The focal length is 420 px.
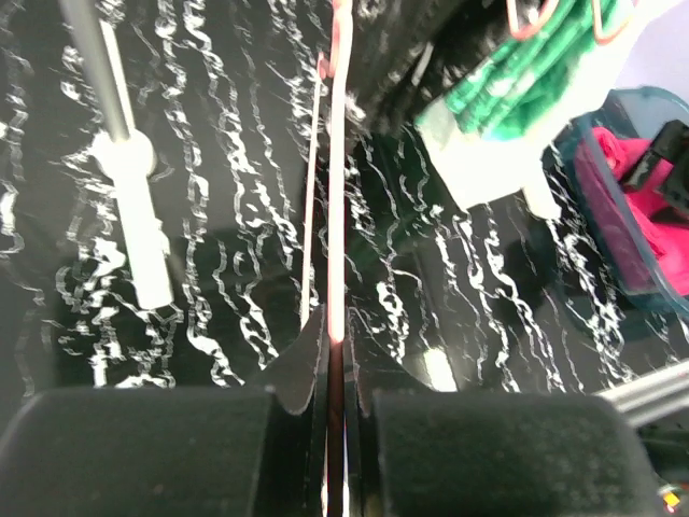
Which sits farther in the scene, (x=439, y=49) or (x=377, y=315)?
(x=377, y=315)

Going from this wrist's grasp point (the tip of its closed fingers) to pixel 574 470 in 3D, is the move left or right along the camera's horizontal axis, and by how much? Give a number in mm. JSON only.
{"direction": "right", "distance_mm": 19}

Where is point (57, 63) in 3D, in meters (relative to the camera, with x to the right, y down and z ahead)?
(-0.352, -0.243, 0.506)

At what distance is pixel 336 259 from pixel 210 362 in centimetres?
35.8

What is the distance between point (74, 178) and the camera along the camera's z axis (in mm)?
464

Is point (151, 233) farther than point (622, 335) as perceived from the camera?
No

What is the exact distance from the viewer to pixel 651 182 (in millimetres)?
578

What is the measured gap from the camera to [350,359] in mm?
94

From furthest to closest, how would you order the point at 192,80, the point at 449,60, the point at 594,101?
1. the point at 192,80
2. the point at 594,101
3. the point at 449,60

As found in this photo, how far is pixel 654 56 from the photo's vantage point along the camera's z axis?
73.4cm

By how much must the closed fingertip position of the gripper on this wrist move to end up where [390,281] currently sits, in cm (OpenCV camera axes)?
(5.7, 0.4, 37.1)

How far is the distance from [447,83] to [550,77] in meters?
0.137

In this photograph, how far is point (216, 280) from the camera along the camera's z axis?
0.466m

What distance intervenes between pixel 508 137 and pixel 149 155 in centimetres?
42.6

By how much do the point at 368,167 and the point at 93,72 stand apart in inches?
13.00

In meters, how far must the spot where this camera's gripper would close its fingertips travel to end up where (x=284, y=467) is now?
0.106

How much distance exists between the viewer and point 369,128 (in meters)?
0.420

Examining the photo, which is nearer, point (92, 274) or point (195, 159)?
point (92, 274)

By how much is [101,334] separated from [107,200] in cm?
15.0

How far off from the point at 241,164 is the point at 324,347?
46.2 centimetres

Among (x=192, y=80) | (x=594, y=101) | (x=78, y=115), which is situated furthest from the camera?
(x=192, y=80)

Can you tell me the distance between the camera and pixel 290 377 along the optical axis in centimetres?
8.3

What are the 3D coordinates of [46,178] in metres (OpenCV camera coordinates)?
(-0.329, -0.093, 0.456)

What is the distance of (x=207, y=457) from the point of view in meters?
0.031

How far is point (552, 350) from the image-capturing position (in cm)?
54.7

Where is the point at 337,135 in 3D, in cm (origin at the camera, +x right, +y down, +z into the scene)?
(-0.3, -4.0, 13.3)

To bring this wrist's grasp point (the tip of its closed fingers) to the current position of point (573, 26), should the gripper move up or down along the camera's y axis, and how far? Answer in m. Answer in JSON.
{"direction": "up", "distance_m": 0.207}
